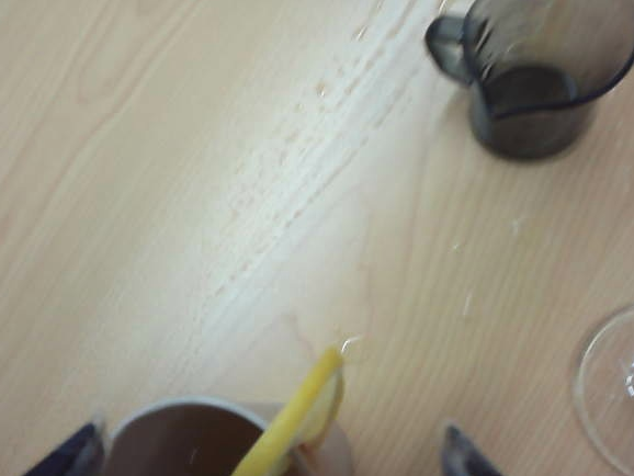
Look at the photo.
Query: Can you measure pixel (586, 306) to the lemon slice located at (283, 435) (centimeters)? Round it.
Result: 15
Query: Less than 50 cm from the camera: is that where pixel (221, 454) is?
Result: Yes
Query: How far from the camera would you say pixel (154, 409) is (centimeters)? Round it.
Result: 15
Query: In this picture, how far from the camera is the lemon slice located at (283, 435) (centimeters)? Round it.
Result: 11
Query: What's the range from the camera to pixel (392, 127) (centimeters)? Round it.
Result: 25
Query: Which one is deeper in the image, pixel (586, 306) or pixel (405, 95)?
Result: pixel (405, 95)
